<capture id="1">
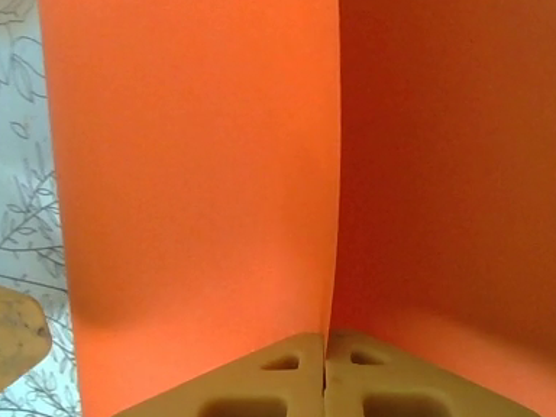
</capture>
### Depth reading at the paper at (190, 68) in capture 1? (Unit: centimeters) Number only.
11.6

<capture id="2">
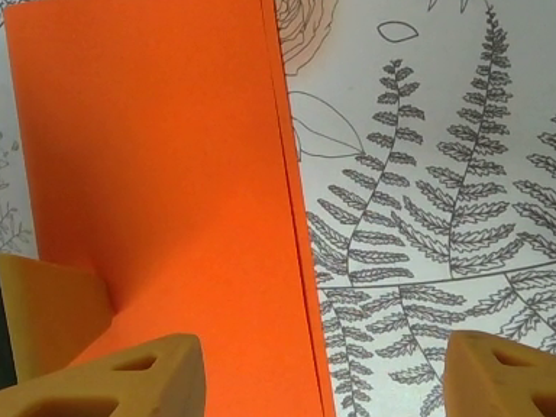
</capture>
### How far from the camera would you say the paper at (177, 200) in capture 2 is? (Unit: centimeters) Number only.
16.4

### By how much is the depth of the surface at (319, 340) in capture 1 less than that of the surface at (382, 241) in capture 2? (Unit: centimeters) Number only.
4.2

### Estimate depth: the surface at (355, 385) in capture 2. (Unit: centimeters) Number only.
14.3

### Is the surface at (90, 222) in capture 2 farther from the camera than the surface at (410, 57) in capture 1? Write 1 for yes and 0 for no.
1

